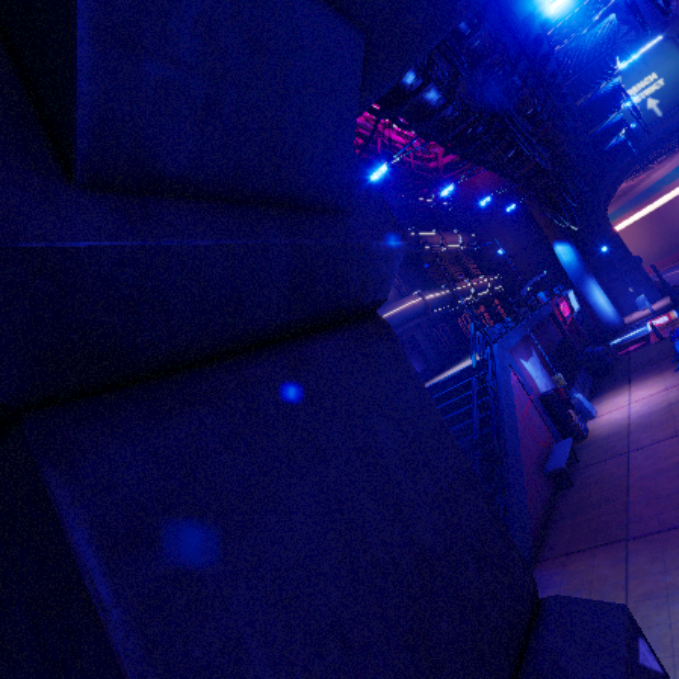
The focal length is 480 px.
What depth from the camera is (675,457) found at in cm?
1295

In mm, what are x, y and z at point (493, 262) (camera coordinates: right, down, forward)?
(14774, -7529, 45515)

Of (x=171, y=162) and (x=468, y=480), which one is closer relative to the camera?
(x=171, y=162)

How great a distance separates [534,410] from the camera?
17.5 meters

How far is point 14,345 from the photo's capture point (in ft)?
4.10

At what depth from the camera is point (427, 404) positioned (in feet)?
9.53

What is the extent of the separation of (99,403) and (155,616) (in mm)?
598

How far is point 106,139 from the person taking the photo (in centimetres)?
147

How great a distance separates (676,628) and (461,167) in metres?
34.9

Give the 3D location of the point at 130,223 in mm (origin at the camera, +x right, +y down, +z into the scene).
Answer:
(-661, -375, 1526)

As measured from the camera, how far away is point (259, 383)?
1.97 meters

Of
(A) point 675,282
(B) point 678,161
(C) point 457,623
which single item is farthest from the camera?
(B) point 678,161

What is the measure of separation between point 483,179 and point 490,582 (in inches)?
1873

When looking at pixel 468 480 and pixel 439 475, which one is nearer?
pixel 439 475

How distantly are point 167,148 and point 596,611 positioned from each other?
10.8ft

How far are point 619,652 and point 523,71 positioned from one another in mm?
17463

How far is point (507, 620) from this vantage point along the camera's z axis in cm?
246

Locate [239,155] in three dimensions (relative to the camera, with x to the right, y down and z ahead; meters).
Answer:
(-0.41, -0.77, 1.95)

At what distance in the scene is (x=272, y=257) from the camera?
208 centimetres

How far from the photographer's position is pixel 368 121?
3010 cm

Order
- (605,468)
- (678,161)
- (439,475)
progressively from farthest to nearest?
(678,161) > (605,468) > (439,475)

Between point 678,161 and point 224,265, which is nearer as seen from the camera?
point 224,265

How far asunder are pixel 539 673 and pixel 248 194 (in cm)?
260
